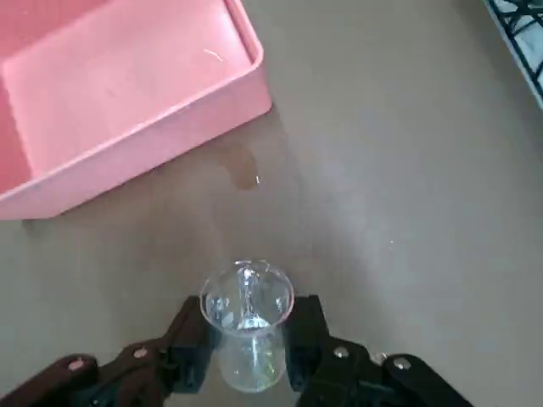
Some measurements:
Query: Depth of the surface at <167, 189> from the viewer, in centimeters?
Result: I'd estimate 36.9 centimeters.
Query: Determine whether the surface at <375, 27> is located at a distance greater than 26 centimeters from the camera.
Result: yes
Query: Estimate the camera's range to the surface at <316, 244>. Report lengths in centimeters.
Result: Roughly 33.6 centimeters from the viewpoint.
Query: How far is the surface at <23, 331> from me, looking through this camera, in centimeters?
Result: Somewhere near 38.2 centimeters.
